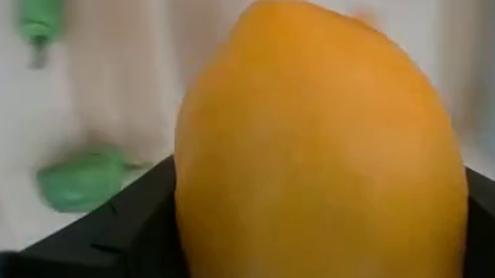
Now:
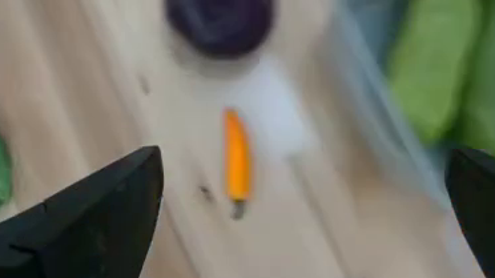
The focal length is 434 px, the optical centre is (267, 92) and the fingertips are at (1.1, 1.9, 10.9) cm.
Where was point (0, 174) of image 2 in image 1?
[49, 8]
